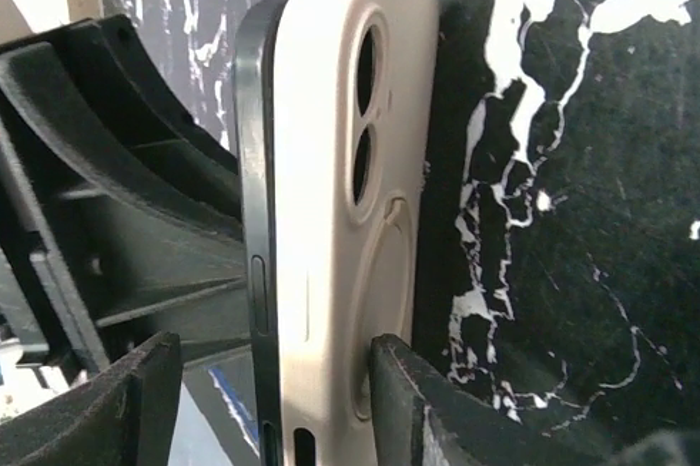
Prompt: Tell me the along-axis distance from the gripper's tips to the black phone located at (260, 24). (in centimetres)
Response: 2.6 cm

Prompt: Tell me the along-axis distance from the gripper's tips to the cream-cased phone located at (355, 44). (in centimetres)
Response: 1.9 cm

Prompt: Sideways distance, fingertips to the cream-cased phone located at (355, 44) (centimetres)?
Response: right by 1.7 cm

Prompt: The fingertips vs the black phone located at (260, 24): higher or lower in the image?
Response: lower

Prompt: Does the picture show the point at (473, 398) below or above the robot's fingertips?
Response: below

